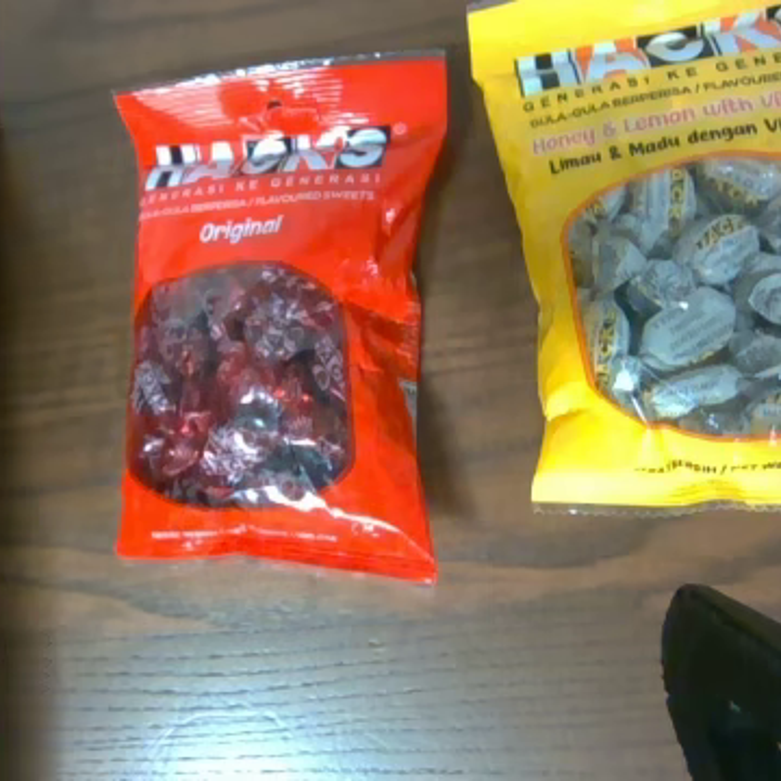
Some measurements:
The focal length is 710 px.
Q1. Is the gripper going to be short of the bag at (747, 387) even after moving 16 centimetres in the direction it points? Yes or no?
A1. No.

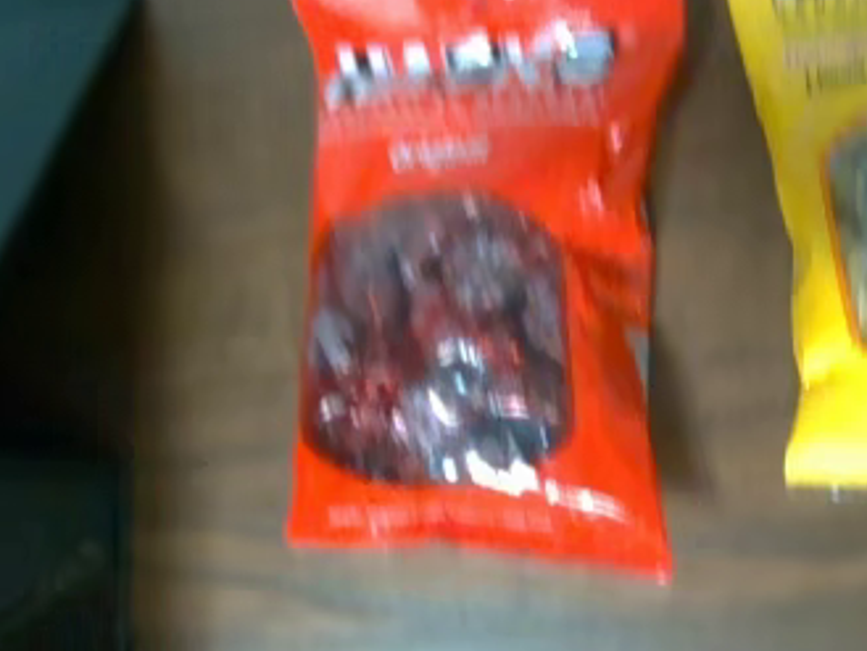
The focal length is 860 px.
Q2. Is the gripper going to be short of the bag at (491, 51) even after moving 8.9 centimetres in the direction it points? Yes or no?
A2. Yes.

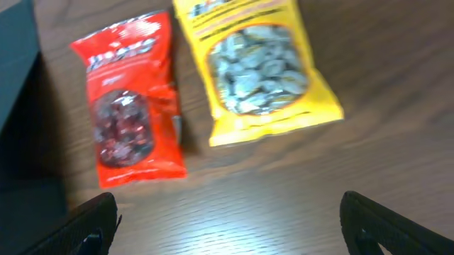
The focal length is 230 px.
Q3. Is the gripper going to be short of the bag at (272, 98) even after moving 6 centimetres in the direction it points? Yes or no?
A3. Yes.

